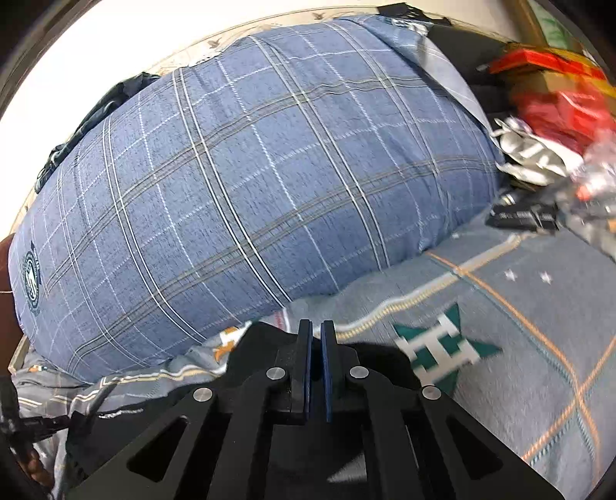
Prompt: From this vantage point, how far off is the spot at [455, 207]?
Response: The spot at [455, 207] sits about 33.1 cm away.

Prompt: How far does the camera sit from the spot at [189, 370]?
Response: Looks like 26.5 cm.

Prompt: What's the depth to the large blue plaid pillow near [250, 192]?
Response: The large blue plaid pillow near [250, 192] sits about 28.4 cm away.

Prompt: For the log: distance between the spot at [434, 316] and the large blue plaid pillow near [250, 192]?
Response: About 25.5 cm.

Prompt: How far from the camera would you say the spot at [414, 140] is?
Response: Somewhere near 29.7 cm.

Prompt: Can you tell how much farther the camera is from the spot at [180, 89] than from the spot at [434, 316]?
Response: Depth difference is 4.0 cm.

Prompt: Calculate the distance from the spot at [180, 89] to the spot at [414, 140].
Response: About 37.0 cm, straight-line.

